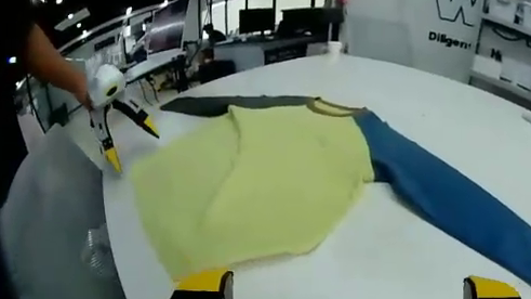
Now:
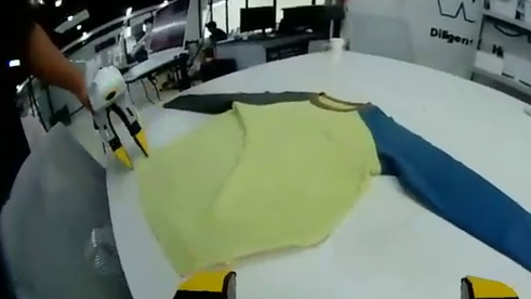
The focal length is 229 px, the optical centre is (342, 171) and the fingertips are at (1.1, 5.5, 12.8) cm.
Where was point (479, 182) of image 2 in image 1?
[473, 189]
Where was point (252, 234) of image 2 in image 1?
[246, 239]
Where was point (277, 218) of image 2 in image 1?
[271, 224]
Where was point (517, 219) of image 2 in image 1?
[511, 226]
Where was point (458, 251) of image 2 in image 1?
[450, 259]
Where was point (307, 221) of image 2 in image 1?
[300, 228]
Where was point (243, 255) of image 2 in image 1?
[238, 261]
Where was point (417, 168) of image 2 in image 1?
[411, 175]
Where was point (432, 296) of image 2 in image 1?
out of view
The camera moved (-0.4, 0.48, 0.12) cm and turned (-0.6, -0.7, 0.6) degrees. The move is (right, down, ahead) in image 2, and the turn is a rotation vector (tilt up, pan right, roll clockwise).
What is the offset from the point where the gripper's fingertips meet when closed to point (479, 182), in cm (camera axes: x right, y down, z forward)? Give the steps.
Same point in image 1: (473, 189)
Lens distortion: too large to triangulate
Depth by eye ~ 28.5 cm
Right of the camera ~ 19.5 cm
Down from the camera ~ 1.5 cm
Offset = (right, down, depth) - fingertips = (19.5, 1.5, 28.5) - (1.1, 5.5, 12.8) = (18.4, -4.0, 15.7) cm
Between the fingers? no
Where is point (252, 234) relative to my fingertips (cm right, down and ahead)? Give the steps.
Same point in image 1: (246, 239)
Lens distortion: too large to triangulate
Depth by eye ~ 20.6 cm
Right of the camera ~ -8.8 cm
Down from the camera ~ 6.1 cm
Offset = (right, down, depth) - fingertips = (-8.8, 6.1, 20.6) - (1.1, 5.5, 12.8) = (-9.9, 0.6, 7.8) cm
Between the fingers? no
